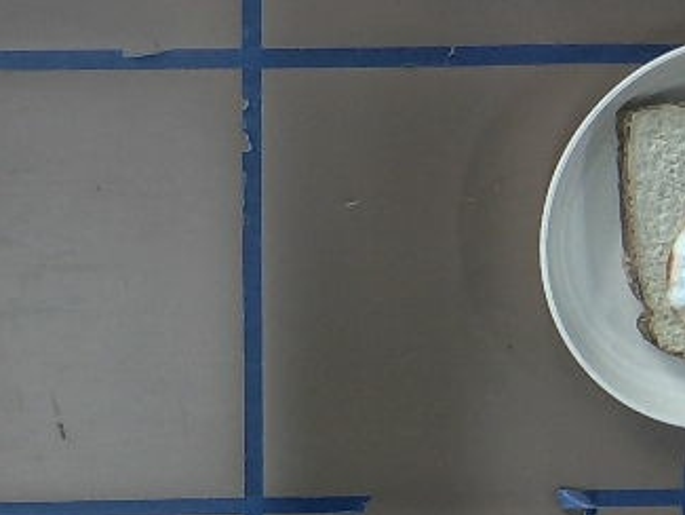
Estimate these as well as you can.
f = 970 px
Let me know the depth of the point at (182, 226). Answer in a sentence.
The z-distance from the camera to the point at (182, 226) is 49.9 cm.
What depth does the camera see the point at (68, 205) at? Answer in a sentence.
From where the picture was taken, the point at (68, 205) is about 49.1 cm away.
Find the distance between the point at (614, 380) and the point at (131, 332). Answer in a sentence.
The 3D distance between the point at (614, 380) and the point at (131, 332) comes to 25.1 cm.
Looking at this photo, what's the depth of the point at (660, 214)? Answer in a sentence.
The camera is separated from the point at (660, 214) by 50.2 cm.
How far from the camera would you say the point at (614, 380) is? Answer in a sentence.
The estimated depth of the point at (614, 380) from the camera is 51.4 cm.
